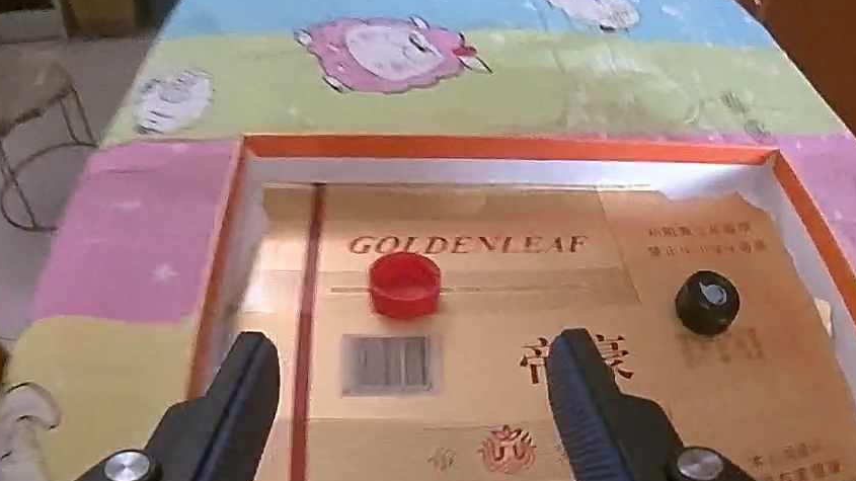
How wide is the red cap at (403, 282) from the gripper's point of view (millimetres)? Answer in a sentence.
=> The real-world width of the red cap at (403, 282) is close to 30 mm.
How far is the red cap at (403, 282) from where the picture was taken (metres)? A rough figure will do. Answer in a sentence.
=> The range from the camera to the red cap at (403, 282) is 0.26 m.
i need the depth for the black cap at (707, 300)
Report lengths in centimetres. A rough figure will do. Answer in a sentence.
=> The black cap at (707, 300) sits 25 cm from the camera.
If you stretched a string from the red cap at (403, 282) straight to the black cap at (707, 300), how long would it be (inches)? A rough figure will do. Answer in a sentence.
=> The actual distance between the red cap at (403, 282) and the black cap at (707, 300) is close to 5 in.
